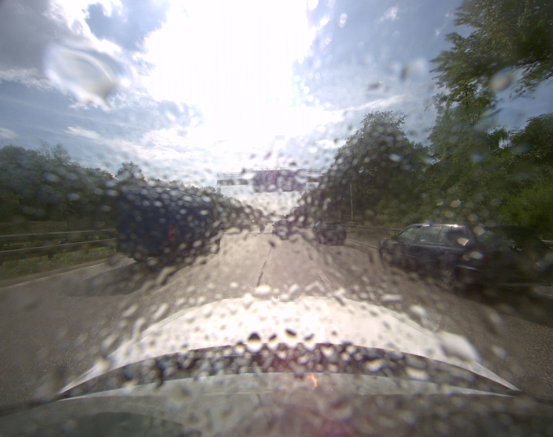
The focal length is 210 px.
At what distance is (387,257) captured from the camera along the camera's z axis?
6.51 meters

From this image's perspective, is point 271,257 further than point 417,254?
Yes

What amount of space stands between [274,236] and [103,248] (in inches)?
410

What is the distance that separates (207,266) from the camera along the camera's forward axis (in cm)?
693

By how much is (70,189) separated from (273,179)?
4384cm

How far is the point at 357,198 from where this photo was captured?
3745 cm

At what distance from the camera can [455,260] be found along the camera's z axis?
4.00 metres

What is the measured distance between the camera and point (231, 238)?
17.4 m

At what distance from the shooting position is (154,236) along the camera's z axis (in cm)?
647

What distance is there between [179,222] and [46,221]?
6642cm

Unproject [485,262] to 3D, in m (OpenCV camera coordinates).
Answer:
(3.53, 0.78, 3.56)

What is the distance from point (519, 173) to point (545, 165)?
1.13 meters

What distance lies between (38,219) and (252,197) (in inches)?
2316

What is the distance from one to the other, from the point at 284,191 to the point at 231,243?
18.8 metres

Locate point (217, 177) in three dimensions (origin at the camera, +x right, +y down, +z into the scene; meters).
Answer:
(-9.41, -5.91, 31.19)

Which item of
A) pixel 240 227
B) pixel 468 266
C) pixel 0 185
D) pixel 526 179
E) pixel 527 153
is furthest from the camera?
pixel 0 185

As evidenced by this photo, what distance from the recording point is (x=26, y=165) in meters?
47.2

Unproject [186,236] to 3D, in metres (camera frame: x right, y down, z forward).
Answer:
(-3.46, 0.70, 7.63)

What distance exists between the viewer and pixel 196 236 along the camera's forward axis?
855 centimetres

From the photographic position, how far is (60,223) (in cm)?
4563

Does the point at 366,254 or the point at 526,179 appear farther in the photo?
the point at 526,179

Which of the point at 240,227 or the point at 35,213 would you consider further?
the point at 35,213

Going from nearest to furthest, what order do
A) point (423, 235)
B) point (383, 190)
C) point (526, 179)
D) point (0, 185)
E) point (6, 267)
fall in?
point (423, 235), point (6, 267), point (526, 179), point (383, 190), point (0, 185)
